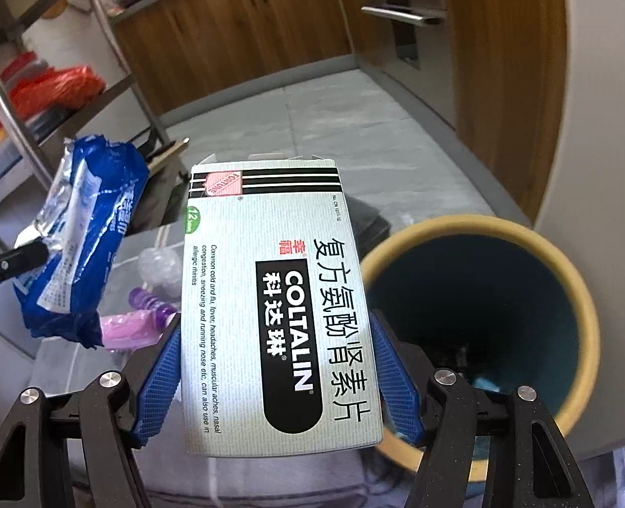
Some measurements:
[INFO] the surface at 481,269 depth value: 12.6 in
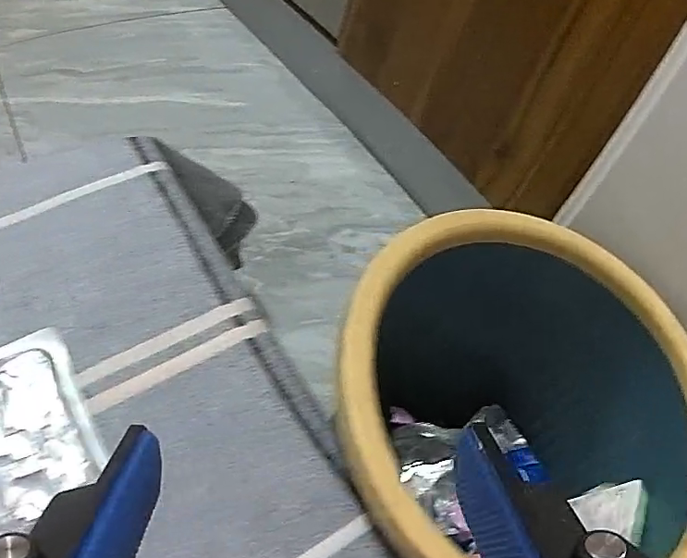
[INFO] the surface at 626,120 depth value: 14.4 in
